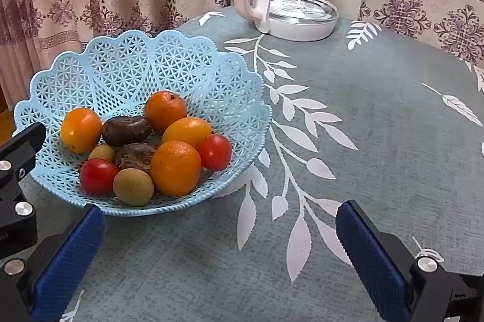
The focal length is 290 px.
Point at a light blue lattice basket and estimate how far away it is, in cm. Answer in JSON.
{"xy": [114, 76], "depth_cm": 29.8}
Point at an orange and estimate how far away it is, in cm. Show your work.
Location: (177, 163)
Opposite edges: (175, 141), (175, 195)
Size in pixels = 195 - 141 = 54 px
Actual size ≈ 3.8 cm
Depth = focal length × actual size / size in pixels = 290 × 3.8 / 54 = 20.4 cm
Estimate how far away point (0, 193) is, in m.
0.093
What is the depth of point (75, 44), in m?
1.105
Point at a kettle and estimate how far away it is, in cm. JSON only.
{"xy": [294, 2], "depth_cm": 42.7}
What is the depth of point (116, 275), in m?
0.165
